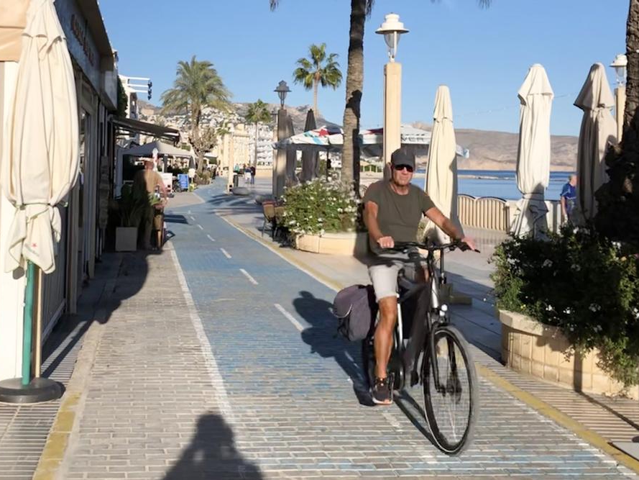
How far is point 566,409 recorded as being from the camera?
7.09m

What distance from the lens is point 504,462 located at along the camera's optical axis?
18.8 feet

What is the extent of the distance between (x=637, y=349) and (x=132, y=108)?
167 feet

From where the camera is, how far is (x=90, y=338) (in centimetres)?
960

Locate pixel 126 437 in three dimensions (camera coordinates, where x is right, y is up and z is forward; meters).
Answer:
(-1.28, -1.31, 6.10)

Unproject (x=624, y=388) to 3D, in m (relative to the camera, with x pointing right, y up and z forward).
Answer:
(2.49, -1.21, 7.46)

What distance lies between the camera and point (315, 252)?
20222 millimetres

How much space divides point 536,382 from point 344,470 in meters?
3.05

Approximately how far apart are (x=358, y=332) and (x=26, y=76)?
122 inches

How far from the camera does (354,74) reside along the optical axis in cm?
2297

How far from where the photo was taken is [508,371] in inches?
332

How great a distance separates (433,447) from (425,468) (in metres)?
0.46

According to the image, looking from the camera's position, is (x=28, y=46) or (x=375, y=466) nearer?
(x=375, y=466)

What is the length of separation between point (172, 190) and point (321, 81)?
83.7 feet

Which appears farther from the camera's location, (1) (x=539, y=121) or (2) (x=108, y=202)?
(2) (x=108, y=202)

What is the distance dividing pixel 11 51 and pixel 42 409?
2.79m

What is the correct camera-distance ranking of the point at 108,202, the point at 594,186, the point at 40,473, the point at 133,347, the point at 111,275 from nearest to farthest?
the point at 40,473
the point at 133,347
the point at 594,186
the point at 111,275
the point at 108,202

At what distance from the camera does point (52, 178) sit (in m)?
6.97

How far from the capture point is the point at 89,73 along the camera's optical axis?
1194 centimetres

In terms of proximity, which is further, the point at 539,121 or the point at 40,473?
the point at 539,121

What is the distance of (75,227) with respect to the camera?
10749mm

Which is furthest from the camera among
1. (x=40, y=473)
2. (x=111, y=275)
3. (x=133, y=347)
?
(x=111, y=275)

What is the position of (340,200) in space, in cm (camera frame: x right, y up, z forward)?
(47, 90, 2079)
